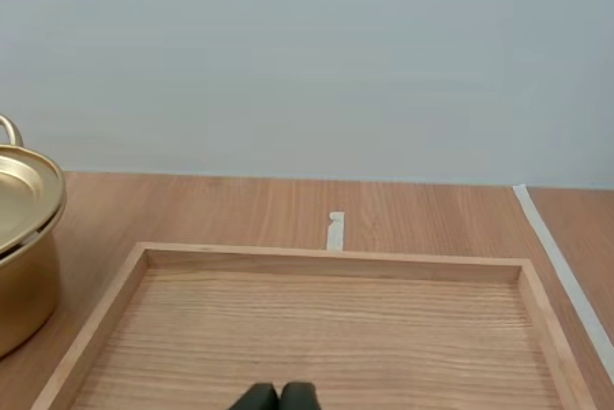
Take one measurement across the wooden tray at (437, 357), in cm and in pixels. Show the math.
Physical span ≈ 26.0 cm
Edges: (60, 363), (586, 387)
Apparent span = √((586 − 60)² + (387 − 363)²) = 527 px
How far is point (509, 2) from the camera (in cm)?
39.0
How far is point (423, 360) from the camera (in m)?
0.291
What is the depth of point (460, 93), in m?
0.431
